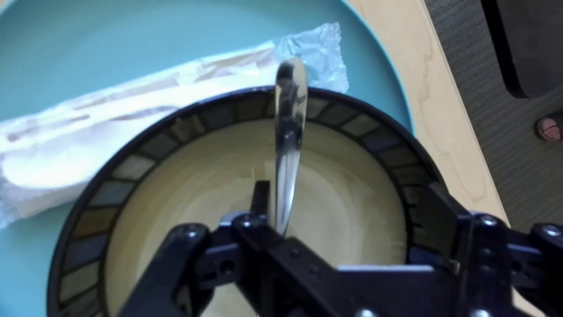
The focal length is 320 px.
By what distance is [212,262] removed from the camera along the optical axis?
112 millimetres

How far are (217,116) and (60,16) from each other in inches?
3.93

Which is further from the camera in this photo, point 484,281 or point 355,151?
point 355,151

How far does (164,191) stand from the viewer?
6.66 inches

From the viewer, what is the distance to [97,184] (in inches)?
4.99

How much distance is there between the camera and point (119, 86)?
0.562 feet

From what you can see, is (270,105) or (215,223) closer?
(270,105)

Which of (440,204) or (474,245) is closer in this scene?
(474,245)

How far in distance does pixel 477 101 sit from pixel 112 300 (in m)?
1.244

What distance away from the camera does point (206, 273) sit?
11.3cm

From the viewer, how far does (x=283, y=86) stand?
0.129 m

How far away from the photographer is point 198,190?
0.183 m

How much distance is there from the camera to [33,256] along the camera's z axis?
17.7 centimetres

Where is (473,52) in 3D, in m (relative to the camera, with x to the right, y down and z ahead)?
(0.634, -0.360, 1.084)

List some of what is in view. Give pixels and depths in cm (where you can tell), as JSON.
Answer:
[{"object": "teal plate", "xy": [132, 26], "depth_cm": 17.2}, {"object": "dark bowl", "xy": [189, 176], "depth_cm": 17.5}, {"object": "silver fork", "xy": [289, 132], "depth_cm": 13.7}, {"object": "clear plastic-wrapped packet", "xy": [110, 118]}]

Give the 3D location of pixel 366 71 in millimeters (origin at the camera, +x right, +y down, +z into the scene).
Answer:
(51, -54, 200)

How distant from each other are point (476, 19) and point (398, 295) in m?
1.262

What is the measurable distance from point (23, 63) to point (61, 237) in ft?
0.311
